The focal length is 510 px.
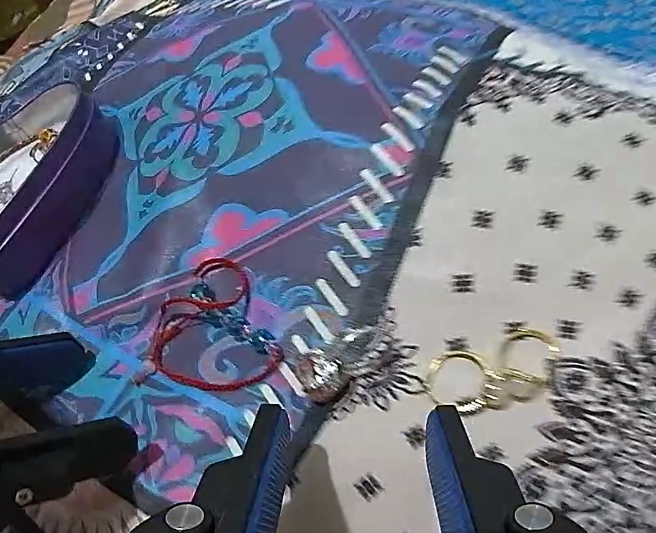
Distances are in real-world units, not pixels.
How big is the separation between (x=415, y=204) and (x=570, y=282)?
0.06m

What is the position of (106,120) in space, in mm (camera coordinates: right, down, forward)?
(-107, -72, 222)

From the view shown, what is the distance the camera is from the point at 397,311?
0.520 ft

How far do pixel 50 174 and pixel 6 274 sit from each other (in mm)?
45

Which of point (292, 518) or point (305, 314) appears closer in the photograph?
point (292, 518)

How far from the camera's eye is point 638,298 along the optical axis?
138mm

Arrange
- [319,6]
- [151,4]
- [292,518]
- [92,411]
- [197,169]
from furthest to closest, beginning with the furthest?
1. [151,4]
2. [319,6]
3. [197,169]
4. [92,411]
5. [292,518]

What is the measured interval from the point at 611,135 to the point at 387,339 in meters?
0.11

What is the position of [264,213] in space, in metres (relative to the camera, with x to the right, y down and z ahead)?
(-0.023, -0.019, 0.180)

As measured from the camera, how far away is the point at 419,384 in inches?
5.81

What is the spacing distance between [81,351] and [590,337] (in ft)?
0.57

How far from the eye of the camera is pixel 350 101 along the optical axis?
188 millimetres

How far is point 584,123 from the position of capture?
0.16 meters

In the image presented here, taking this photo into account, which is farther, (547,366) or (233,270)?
(233,270)

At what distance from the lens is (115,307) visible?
178 millimetres

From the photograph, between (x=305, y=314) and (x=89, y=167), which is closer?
(x=305, y=314)

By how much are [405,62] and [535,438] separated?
0.507 ft

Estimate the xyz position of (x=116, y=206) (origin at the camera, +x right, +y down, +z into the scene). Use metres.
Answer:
(-0.091, -0.027, 0.206)

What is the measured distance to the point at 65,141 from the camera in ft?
0.63

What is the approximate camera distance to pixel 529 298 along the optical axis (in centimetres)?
14.8

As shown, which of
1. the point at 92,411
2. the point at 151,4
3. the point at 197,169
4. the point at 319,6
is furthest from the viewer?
the point at 151,4

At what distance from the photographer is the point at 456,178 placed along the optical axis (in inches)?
6.51

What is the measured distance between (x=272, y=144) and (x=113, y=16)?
1.320 feet
